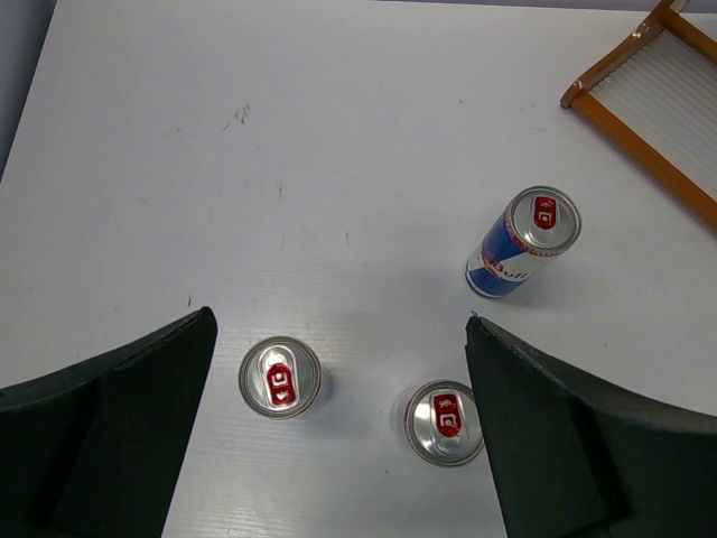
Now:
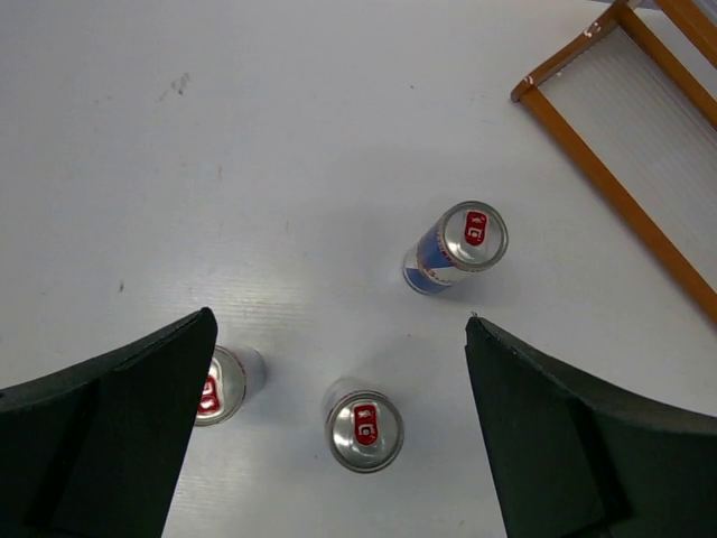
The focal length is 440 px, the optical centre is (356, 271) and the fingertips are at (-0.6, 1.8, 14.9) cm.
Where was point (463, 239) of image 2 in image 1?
[533, 224]
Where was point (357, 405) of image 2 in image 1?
[437, 394]
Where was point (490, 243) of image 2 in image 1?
[562, 226]
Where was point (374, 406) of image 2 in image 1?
[455, 395]
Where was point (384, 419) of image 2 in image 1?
[467, 409]
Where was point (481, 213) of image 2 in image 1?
[549, 197]
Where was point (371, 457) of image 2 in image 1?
[455, 452]
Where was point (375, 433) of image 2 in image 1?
[458, 423]
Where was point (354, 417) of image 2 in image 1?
[434, 409]
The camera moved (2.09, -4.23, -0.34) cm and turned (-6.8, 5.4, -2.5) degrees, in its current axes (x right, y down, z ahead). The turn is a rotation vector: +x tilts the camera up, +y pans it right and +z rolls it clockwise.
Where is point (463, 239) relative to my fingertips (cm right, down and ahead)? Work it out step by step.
In image 1: (533, 224)
Lens distortion: small
Without the rotation = (533, 224) rotated by (6.8, -5.4, 2.5) degrees = (492, 180)
Disparity in y = 180 - 239 = -59 px
Pixels from centre = 180 - 271 = -91 px
Depth = (focal length × move down - pixels from centre × move ahead) / disparity = (440 × (-4.23) - (-91) × (-0.34)) / (-59) = (-1861.2 - 30.94) / (-59) = -1892.14 / (-59) = 32.1 cm
Right of the camera = (x - centre x) × depth / focal length = (463 - 356) × 32.1 / 440 = 7.8 cm
Down from the camera = (y - centre y) × depth / focal length = (239 - 271) × 32.1 / 440 = -2.3 cm
Offset = (right, down, depth) - fingertips = (7.8, -2.3, 32.1) - (-0.6, 1.8, 14.9) = (8.4, -4.1, 17.2) cm
Between the fingers? no
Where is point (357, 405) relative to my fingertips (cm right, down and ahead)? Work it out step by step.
In image 1: (437, 394)
Lens distortion: small
Without the rotation = (437, 394) rotated by (6.8, -5.4, 2.5) degrees = (389, 340)
Disparity in y = 340 - 405 = -65 px
Pixels from centre = 340 - 271 = 69 px
Depth = (focal length × move down - pixels from centre × move ahead) / disparity = (440 × (-4.23) - 69 × (-0.34)) / (-65) = (-1861.2 - (-23.46)) / (-65) = -1837.74 / (-65) = 28.3 cm
Right of the camera = (x - centre x) × depth / focal length = (357 - 356) × 28.3 / 440 = 0.1 cm
Down from the camera = (y - centre y) × depth / focal length = (405 - 271) × 28.3 / 440 = 8.6 cm
Offset = (right, down, depth) - fingertips = (0.1, 8.6, 28.3) - (-0.6, 1.8, 14.9) = (0.7, 6.8, 13.4) cm
Between the fingers? no
